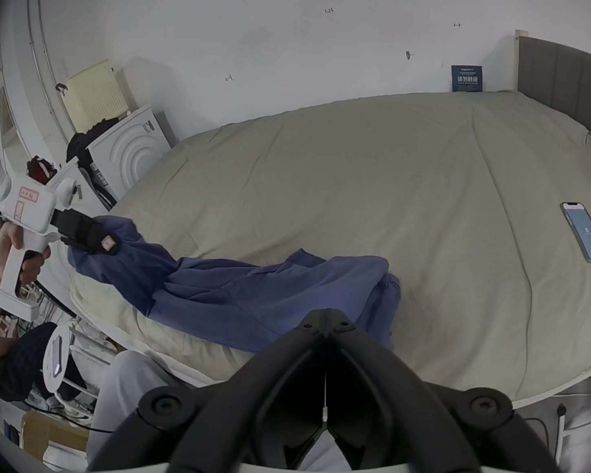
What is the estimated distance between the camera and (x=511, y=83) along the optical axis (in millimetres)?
629

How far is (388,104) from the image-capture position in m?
0.75

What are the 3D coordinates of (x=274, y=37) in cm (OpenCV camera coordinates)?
(-14.2, -97.9, 86.8)

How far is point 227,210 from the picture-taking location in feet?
1.80

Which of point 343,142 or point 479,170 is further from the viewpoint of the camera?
point 343,142

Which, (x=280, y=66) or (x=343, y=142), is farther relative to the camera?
(x=280, y=66)

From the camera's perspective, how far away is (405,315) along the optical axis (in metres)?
0.26

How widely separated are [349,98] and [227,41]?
75.2cm

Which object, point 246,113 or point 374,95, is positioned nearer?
point 374,95

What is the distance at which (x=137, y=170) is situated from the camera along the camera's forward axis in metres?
1.18

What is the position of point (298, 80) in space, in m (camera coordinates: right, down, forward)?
(-0.006, -0.805, 1.018)

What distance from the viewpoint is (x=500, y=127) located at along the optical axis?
1.418 feet

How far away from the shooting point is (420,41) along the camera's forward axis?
0.69 meters

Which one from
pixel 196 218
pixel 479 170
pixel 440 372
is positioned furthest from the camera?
pixel 196 218

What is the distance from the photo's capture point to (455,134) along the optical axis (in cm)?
47.9

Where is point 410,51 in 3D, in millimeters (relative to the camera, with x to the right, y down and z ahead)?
(518, -866, 751)

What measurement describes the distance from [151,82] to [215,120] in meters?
0.61

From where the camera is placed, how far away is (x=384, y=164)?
19.03 inches

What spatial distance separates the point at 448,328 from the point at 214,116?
61.23 inches

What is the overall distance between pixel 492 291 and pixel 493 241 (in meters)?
0.09

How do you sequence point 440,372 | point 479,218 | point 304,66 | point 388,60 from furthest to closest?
point 304,66 > point 388,60 > point 479,218 > point 440,372

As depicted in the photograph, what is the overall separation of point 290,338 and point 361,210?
360 millimetres

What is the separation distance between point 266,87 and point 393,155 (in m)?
0.94
